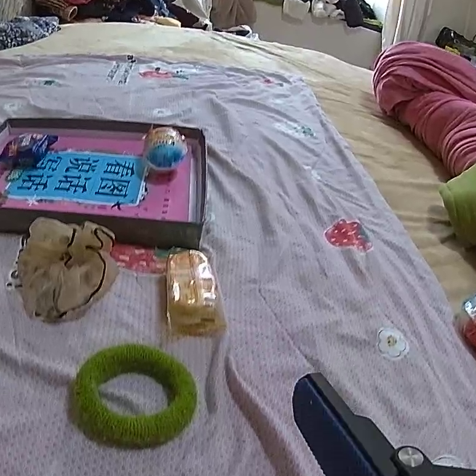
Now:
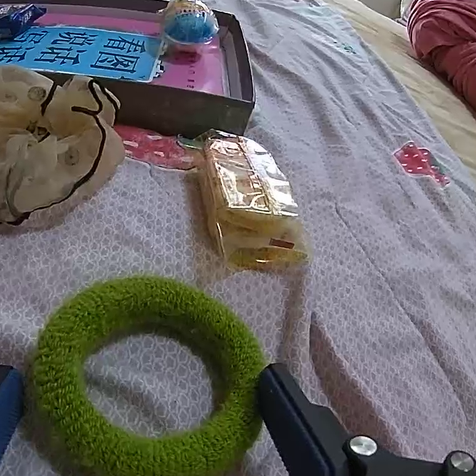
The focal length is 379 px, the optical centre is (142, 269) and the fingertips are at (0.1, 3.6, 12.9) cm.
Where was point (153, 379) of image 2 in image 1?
[134, 393]
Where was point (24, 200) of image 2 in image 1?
[63, 304]
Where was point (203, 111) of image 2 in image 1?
[171, 231]
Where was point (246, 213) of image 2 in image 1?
[184, 305]
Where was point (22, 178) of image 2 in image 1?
[60, 290]
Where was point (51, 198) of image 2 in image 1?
[78, 303]
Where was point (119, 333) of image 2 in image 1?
[115, 372]
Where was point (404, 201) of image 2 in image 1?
[319, 273]
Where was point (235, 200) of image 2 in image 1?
[178, 298]
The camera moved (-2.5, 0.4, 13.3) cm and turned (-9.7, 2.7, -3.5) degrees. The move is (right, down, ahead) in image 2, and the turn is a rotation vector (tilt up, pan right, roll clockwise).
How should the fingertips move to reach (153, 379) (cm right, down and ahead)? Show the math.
Same point in image 1: (134, 393)
Lens distortion: too large to triangulate
Estimated depth ~ 12.5 cm
Right of the camera = (x - centre x) * depth / focal length = (153 - 142) * 12.5 / 379 = 0.4 cm
Down from the camera = (y - centre y) * depth / focal length = (379 - 269) * 12.5 / 379 = 3.6 cm
Offset = (right, down, depth) - fingertips = (0.4, 3.6, 12.5) - (0.1, 3.6, 12.9) = (0.3, 0.0, -0.4) cm
Between the fingers? yes
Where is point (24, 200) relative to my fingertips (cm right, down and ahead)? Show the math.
Same point in image 1: (63, 304)
Lens distortion: too large to triangulate
Estimated depth ~ 15.0 cm
Right of the camera ~ -4.9 cm
Down from the camera ~ -2.9 cm
Offset = (right, down, depth) - fingertips = (-4.9, -2.9, 15.0) - (0.1, 3.6, 12.9) = (-5.0, -6.5, 2.1) cm
Between the fingers? no
